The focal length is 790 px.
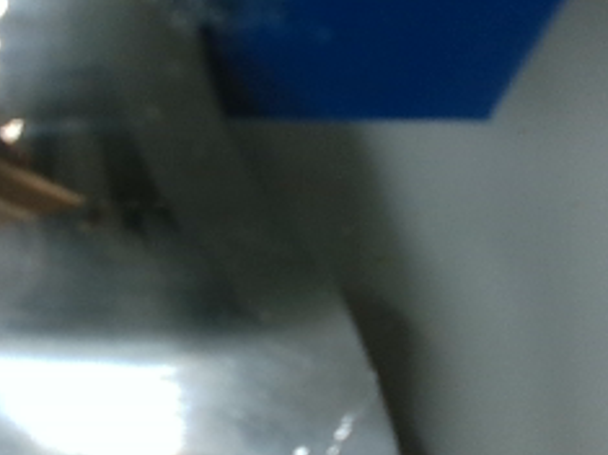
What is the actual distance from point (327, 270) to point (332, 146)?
0.050 feet

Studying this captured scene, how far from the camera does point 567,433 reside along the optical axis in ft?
0.34

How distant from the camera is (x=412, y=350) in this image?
0.10 meters

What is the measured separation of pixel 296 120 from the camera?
84 millimetres

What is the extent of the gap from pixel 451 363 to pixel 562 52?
4.0 centimetres

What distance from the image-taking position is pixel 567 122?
0.09 metres

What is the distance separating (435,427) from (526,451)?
0.043 feet

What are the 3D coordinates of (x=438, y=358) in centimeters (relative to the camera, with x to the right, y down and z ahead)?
(1.7, 1.7, 10.1)

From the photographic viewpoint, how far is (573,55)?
0.09 m

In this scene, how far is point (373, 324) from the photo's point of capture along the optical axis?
9.8cm

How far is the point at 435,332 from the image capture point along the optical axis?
0.326 feet

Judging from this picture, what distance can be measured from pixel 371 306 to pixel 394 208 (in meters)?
0.01

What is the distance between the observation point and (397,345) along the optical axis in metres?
0.10

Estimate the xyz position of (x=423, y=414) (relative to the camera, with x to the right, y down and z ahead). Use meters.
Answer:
(0.015, 0.024, 0.103)

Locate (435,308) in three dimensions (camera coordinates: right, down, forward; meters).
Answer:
(0.016, 0.010, 0.099)

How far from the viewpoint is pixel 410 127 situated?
0.297 feet

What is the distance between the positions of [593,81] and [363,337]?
0.131 ft
